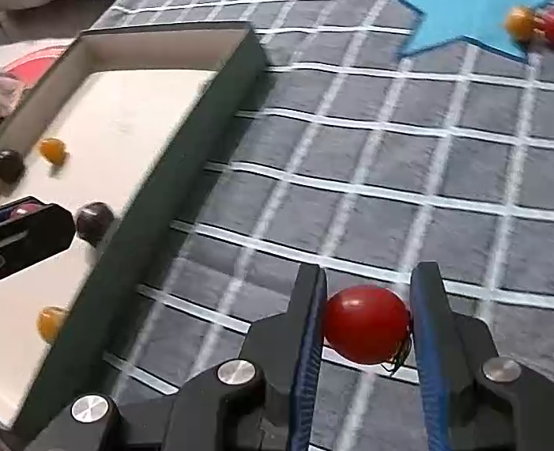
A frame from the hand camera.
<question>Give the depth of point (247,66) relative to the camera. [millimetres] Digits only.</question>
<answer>312</answer>
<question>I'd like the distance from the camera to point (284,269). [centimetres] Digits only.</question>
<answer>23.6</answer>
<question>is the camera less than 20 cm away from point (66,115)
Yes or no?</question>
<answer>No.</answer>
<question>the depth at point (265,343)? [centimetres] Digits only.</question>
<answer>9.7</answer>
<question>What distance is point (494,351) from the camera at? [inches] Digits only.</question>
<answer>3.3</answer>
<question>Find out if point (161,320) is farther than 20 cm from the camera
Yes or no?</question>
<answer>Yes.</answer>
